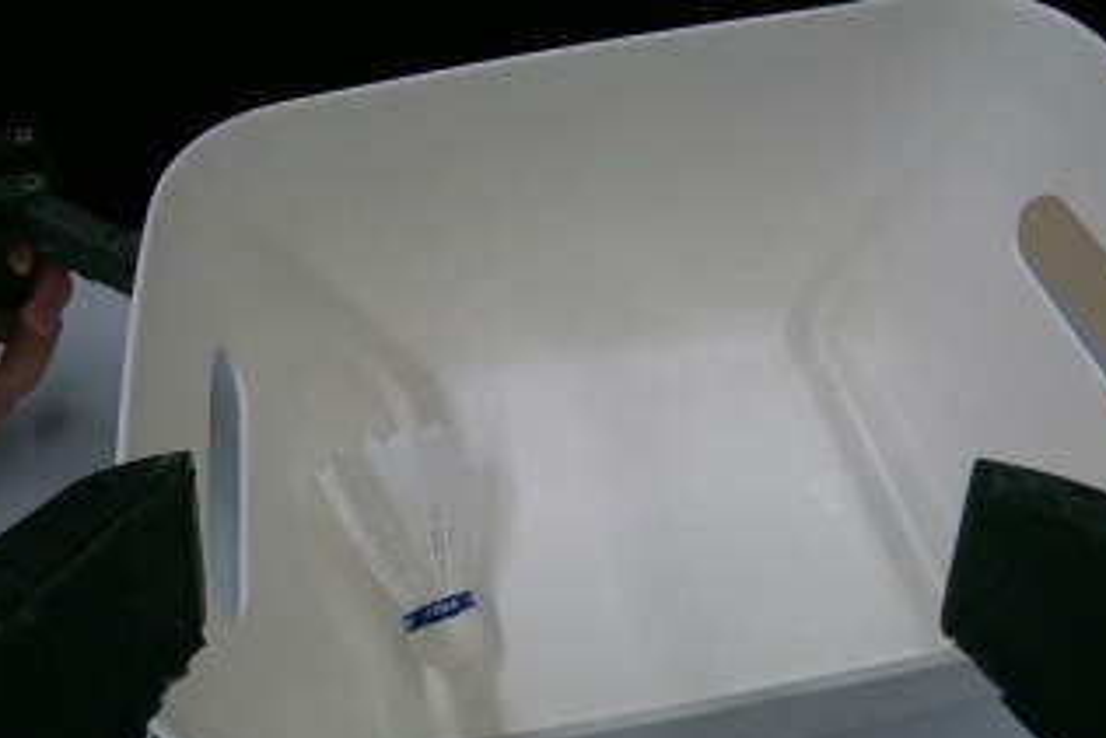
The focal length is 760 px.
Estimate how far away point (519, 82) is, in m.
0.225
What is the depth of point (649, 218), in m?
0.283
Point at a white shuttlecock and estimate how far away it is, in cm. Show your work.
Position in the image: (397, 491)
Edges: (372, 437), (479, 649)
Span in the image = √((479 − 372)² + (649 − 437)²) = 237 px
Real span ≈ 8.7 cm
Depth = focal length × real span / span in the image = 760 × 8.7 / 237 = 27.9 cm
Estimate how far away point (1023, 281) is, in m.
0.256
